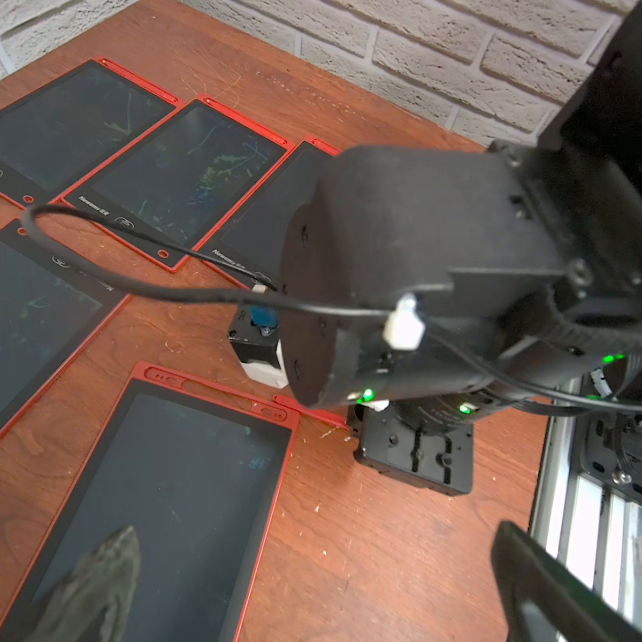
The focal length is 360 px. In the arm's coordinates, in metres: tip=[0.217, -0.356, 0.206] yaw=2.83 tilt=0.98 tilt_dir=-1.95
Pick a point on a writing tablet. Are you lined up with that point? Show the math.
Writing tablet: at (172, 185)
Spot straight below the gripper: (291, 539)
Error right in the picture ≈ -0.140 m
Error up in the picture ≈ 0.308 m
Picture right, in the arm's axes = (cos(yaw), sin(yaw)) = (cos(2.83), sin(2.83)) = (-0.952, 0.307)
Picture up, in the arm's axes = (-sin(yaw), cos(yaw)) = (-0.307, -0.952)
Move = error right × picture right + error up × picture up = -0.140 × (-0.952, 0.307) + 0.308 × (-0.307, -0.952) = (0.039, -0.336) m
Goal = tip + move = (0.217, -0.356) + (0.039, -0.336) = (0.256, -0.692) m
Distance to move = √(0.039² + (-0.336)²) = 0.338 m
Lined up (within 0.02 m)? 0.338 ≥ 0.02, so no
